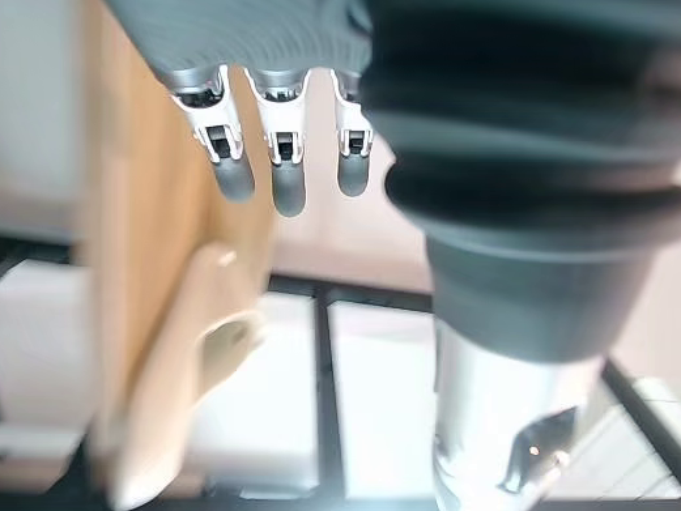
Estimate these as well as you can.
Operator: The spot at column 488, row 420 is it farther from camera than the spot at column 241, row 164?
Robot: no
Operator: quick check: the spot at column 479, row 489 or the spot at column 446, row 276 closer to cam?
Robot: the spot at column 446, row 276
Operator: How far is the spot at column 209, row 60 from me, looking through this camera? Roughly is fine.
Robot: around 6cm
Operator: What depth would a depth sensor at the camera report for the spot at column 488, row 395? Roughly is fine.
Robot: around 7cm
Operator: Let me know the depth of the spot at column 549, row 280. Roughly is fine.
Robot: around 5cm
